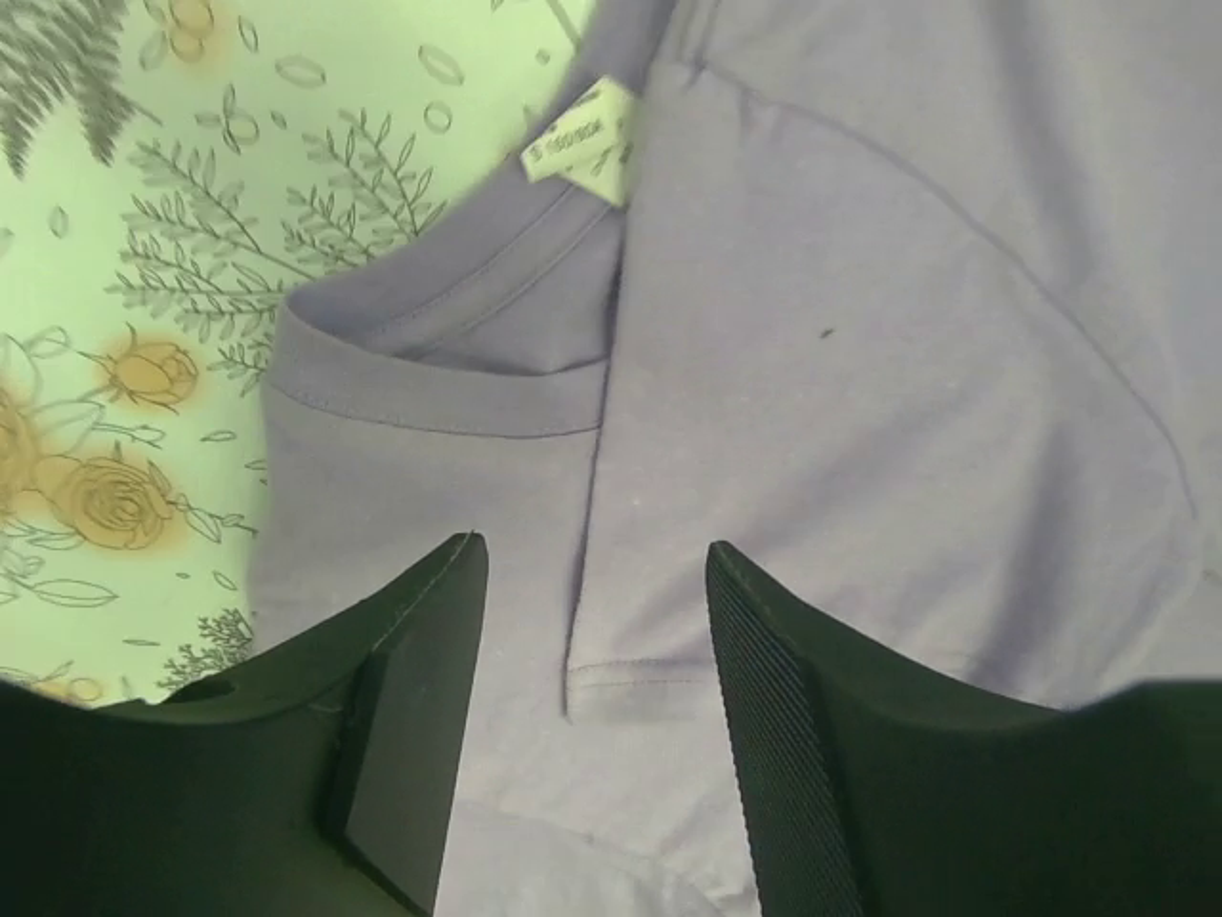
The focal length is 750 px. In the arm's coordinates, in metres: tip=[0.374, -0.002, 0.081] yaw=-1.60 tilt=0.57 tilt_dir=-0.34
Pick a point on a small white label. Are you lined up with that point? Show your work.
Small white label: at (581, 157)
Spot straight below the gripper: (547, 451)
Error right in the image ≈ 0.010 m
Error up in the image ≈ 0.077 m
Image right, in the arm's axes = (cos(yaw), sin(yaw)) = (cos(-1.60), sin(-1.60)) = (-0.029, -1.000)
Image up, in the arm's axes = (-sin(yaw), cos(yaw)) = (1.000, -0.029)
Move = error right * image right + error up * image up = 0.010 * (-0.029, -1.000) + 0.077 * (1.000, -0.029) = (0.077, -0.012) m
New position = tip + move = (0.374, -0.002) + (0.077, -0.012) = (0.451, -0.014) m
Length of the move = sqrt(0.077^2 + (-0.012)^2) = 0.078 m
Lined up (within 0.02 m)? 0.078 >= 0.02, so no
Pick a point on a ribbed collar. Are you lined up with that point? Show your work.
Ribbed collar: at (461, 289)
Spot straight below the gripper: (547, 451)
Error right in the image ≈ -0.021 m
Error up in the image ≈ 0.044 m
Image right, in the arm's axes = (cos(yaw), sin(yaw)) = (cos(-1.60), sin(-1.60)) = (-0.029, -1.000)
Image up, in the arm's axes = (-sin(yaw), cos(yaw)) = (1.000, -0.029)
Move = error right * image right + error up * image up = -0.021 * (-0.029, -1.000) + 0.044 * (1.000, -0.029) = (0.045, 0.020) m
New position = tip + move = (0.374, -0.002) + (0.045, 0.020) = (0.419, 0.018) m
Length of the move = sqrt(0.045^2 + 0.020^2) = 0.049 m
Lined up (within 0.02 m)? 0.049 >= 0.02, so no
